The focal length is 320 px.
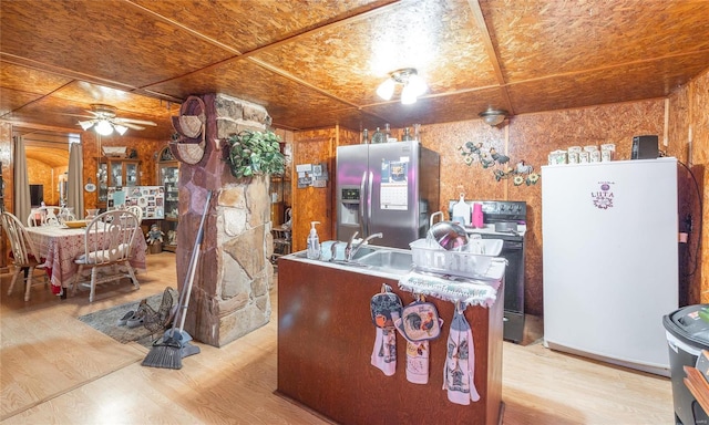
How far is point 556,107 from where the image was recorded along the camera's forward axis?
2.96 metres

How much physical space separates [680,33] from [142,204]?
697 cm

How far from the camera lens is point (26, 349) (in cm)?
246

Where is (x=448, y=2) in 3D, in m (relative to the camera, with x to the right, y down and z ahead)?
(0.38, -0.85, 1.31)

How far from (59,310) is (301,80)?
11.1ft

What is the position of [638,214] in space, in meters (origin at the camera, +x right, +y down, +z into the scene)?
(1.94, 0.01, 2.19)

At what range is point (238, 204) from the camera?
2.66 meters

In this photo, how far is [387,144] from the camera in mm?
3090

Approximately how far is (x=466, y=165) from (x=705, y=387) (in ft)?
8.51

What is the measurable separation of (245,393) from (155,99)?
254 cm

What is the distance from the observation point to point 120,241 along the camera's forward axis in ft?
12.4

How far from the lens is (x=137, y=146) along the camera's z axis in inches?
237

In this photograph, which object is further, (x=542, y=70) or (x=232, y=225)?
(x=232, y=225)

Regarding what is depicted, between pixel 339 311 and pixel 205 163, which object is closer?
pixel 339 311

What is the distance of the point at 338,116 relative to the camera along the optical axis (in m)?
3.39

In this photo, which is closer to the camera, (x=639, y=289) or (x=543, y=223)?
(x=639, y=289)

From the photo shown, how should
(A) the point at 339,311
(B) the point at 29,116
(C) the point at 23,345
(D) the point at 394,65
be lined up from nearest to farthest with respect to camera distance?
1. (A) the point at 339,311
2. (D) the point at 394,65
3. (C) the point at 23,345
4. (B) the point at 29,116

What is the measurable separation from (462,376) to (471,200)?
2419 mm

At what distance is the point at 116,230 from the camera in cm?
368

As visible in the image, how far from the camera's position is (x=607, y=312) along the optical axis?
7.52 ft

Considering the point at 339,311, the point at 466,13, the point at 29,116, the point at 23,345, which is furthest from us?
the point at 29,116

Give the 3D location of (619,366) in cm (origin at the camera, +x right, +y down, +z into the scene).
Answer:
(191, 111, 231)

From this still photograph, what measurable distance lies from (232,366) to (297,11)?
7.33 feet
